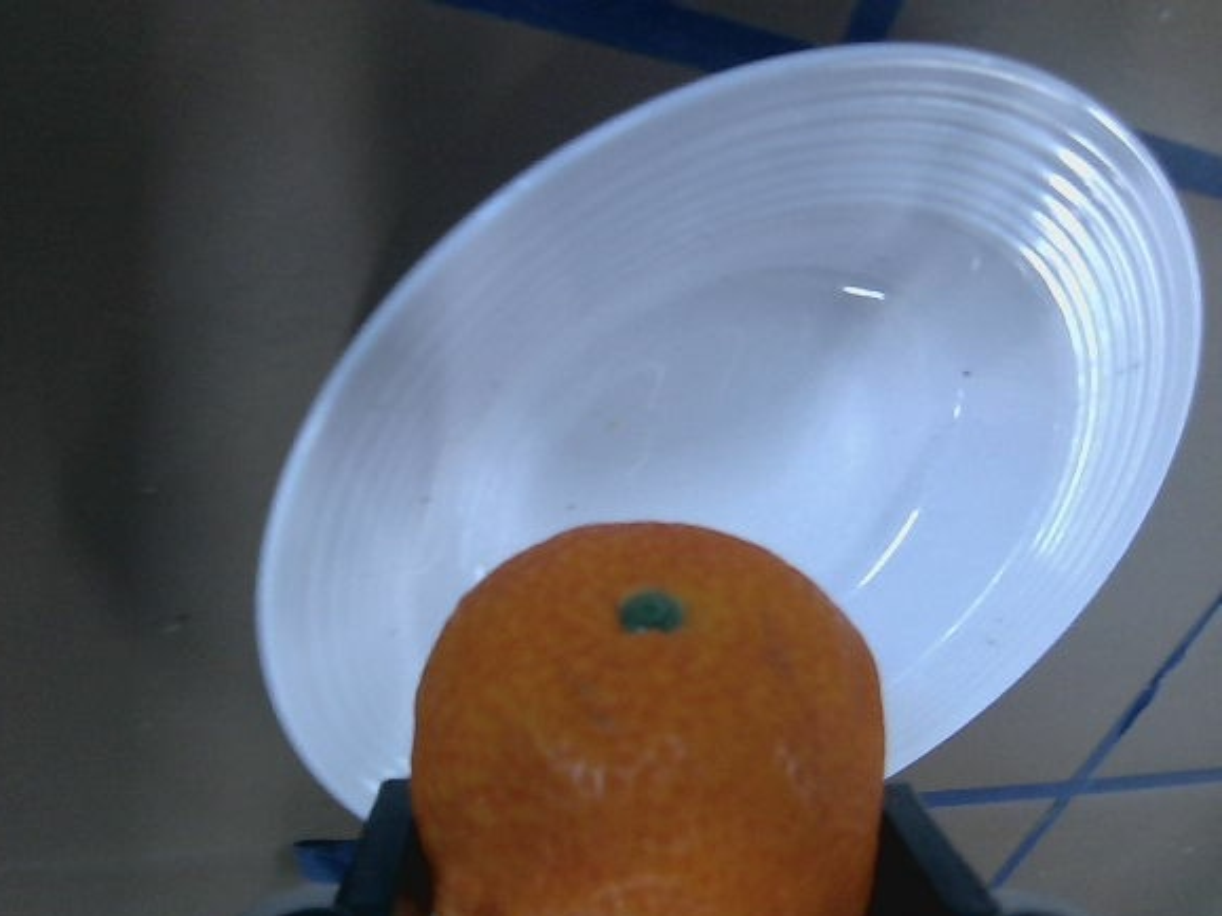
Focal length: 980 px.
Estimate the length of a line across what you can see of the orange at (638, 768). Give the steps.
Physical span ≈ 6.4 cm
Edges: (412, 768), (881, 768)
Span in pixels = 881 − 412 = 469 px
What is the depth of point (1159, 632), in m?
0.370
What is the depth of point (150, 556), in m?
0.226
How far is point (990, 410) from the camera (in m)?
0.245
